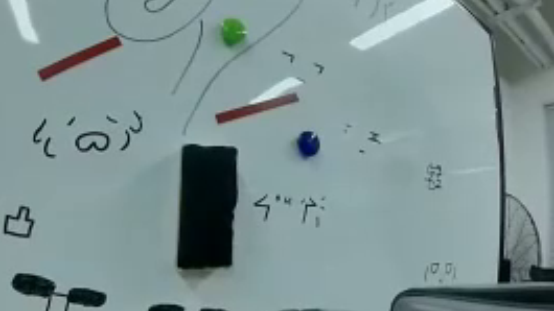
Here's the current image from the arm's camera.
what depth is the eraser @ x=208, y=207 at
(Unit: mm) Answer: 270
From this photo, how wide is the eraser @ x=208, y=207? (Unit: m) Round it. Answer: 0.05
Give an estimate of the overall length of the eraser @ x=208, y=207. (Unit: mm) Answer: 108
